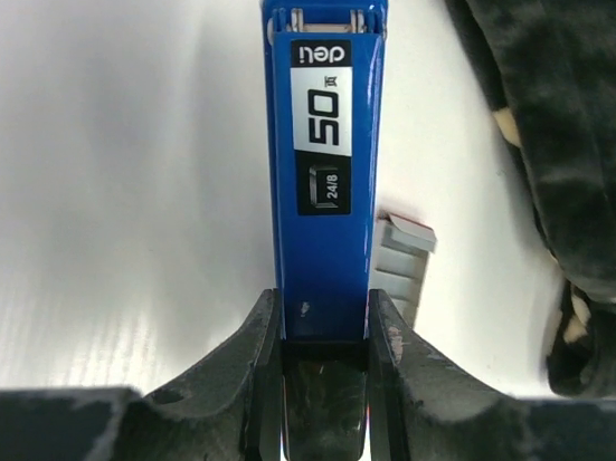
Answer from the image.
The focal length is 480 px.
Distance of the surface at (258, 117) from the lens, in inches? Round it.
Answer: About 8 in
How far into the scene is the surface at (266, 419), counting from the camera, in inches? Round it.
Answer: About 3 in
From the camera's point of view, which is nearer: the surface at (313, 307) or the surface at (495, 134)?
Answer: The surface at (313, 307)
